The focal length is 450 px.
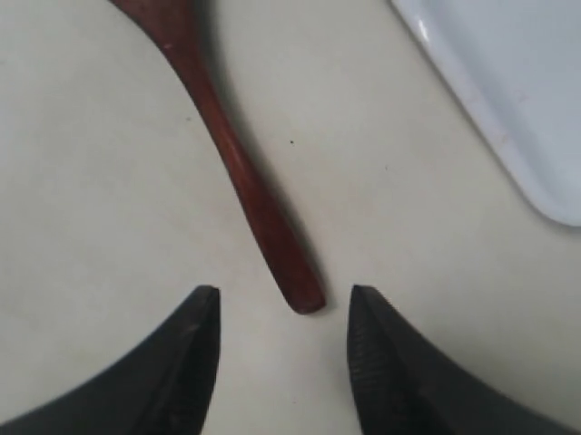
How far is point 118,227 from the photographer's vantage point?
16.8cm

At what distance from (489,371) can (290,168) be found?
12.6cm

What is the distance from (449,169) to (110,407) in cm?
14.2

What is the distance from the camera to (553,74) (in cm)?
16.1

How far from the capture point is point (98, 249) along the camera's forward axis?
0.17 metres

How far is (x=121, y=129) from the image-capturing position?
15.8cm

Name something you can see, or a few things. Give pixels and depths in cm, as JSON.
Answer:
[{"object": "spoon", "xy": [238, 173], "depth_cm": 15.9}]

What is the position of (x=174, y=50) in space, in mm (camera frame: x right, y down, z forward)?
(-37, -48, 146)

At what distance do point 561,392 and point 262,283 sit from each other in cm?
14.4

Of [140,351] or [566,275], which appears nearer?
[140,351]

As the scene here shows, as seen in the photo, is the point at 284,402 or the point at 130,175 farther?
the point at 284,402

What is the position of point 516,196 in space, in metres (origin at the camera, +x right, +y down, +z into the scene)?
(0.088, -0.001, 0.174)

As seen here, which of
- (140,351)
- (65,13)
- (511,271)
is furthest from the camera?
(511,271)

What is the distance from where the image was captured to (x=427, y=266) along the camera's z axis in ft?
0.59

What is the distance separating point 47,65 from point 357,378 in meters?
0.14

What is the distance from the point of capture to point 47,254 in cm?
17.0

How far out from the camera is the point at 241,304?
18.0cm

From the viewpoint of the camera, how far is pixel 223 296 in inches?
7.04
